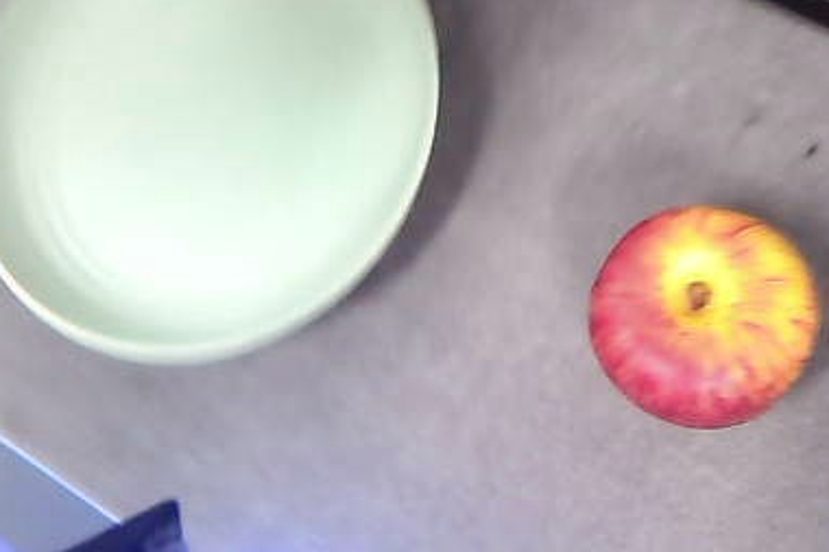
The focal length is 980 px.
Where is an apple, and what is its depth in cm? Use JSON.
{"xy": [705, 300], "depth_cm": 30.1}
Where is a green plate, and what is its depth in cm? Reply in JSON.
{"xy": [195, 123], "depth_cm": 39.2}
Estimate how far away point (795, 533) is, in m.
0.340
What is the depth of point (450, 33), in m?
0.387
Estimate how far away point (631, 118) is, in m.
0.369
